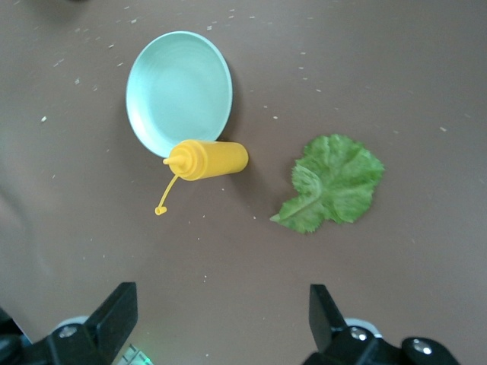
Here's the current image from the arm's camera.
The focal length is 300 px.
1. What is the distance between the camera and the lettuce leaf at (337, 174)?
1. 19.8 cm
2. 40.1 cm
2. 40.1 cm
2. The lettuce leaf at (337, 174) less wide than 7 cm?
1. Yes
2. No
2. No
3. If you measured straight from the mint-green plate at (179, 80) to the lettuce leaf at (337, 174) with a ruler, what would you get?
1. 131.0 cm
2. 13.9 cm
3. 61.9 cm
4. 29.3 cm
4. 29.3 cm
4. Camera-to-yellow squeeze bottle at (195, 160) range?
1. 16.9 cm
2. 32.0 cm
2. 32.0 cm
